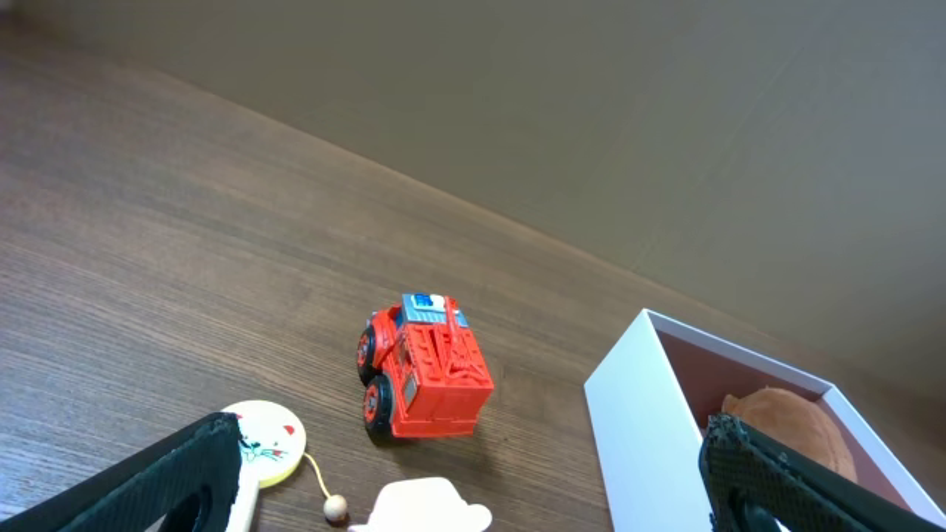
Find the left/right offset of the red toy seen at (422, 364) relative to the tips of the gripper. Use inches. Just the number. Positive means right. -1.1
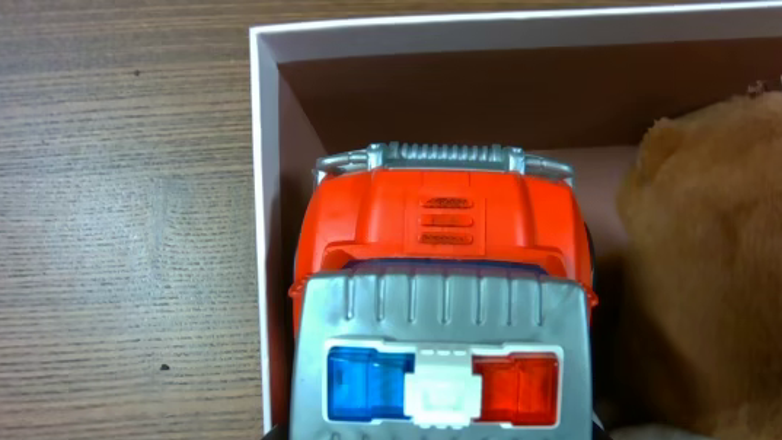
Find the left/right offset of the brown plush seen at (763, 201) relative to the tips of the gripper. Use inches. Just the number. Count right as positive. +3.2
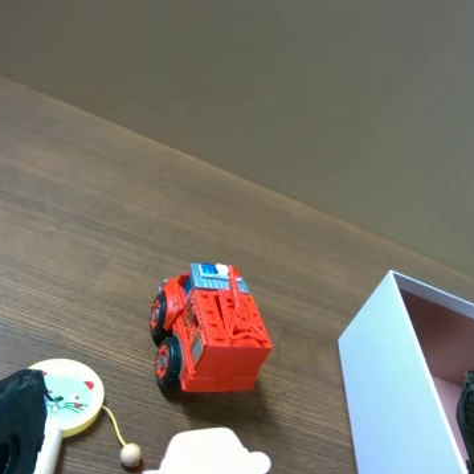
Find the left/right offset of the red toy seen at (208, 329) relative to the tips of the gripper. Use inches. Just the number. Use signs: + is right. -1.1
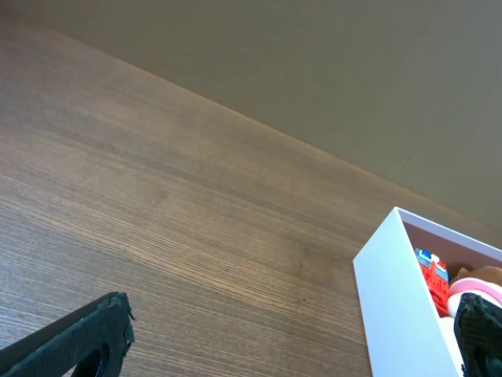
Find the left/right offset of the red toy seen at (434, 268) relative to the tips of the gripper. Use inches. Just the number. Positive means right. +5.6
